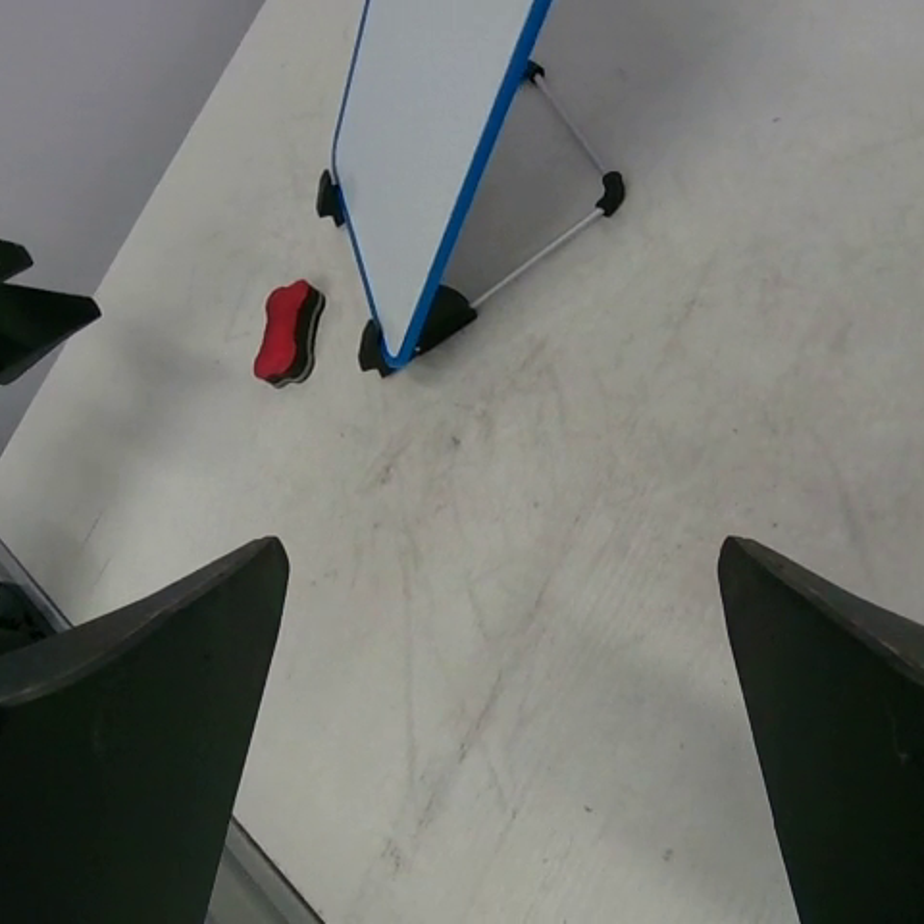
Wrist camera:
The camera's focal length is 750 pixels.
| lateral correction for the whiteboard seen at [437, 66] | Left. |
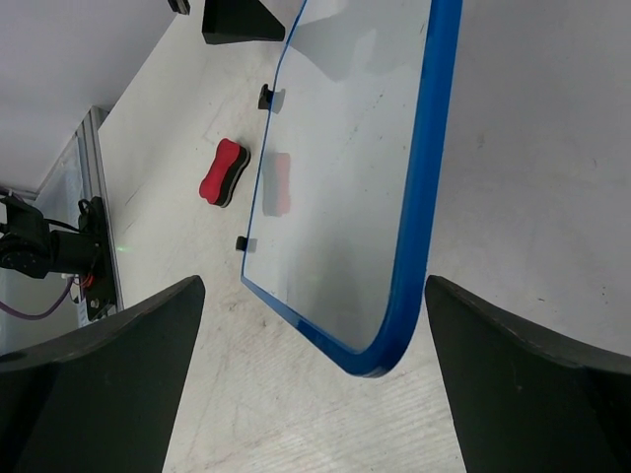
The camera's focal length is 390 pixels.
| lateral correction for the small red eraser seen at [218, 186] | Left. |
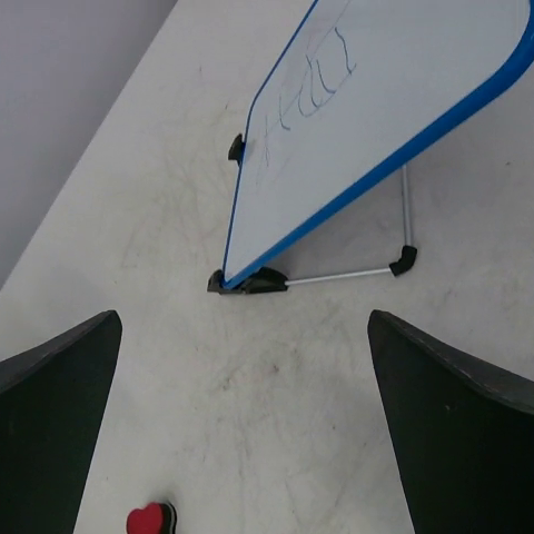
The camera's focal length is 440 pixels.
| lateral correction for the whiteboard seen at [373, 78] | Right. |
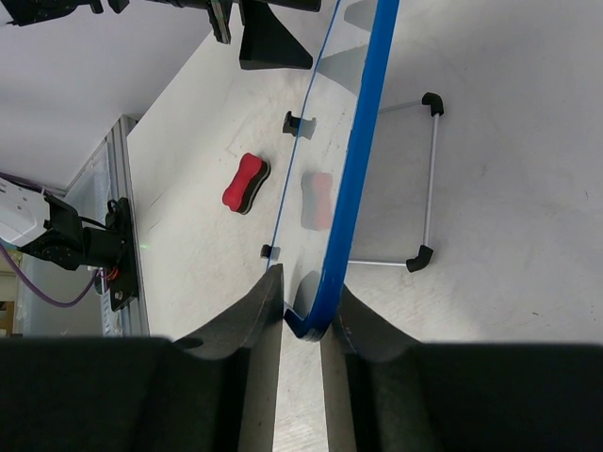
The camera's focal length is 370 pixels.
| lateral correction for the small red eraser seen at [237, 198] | Left. |
